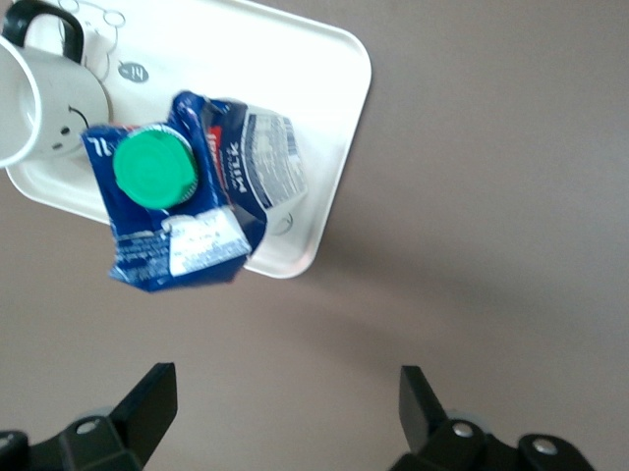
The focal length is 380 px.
| farther from viewpoint pixel (493, 35) vs the milk located at (188, 196) | pixel (493, 35) |
| range pixel (197, 250) to the milk located at (188, 196) | 23 millimeters |
| depth reading for pixel (285, 69) | 324 millimeters |
| d(pixel (493, 35), pixel (285, 69)) | 172 millimeters |
| pixel (80, 444) or pixel (115, 187) farther away | pixel (115, 187) |
| pixel (467, 353) depth from viewpoint | 374 millimeters |
| pixel (197, 250) range from camera | 161 millimeters |
| depth at pixel (566, 444) | 96 millimeters |
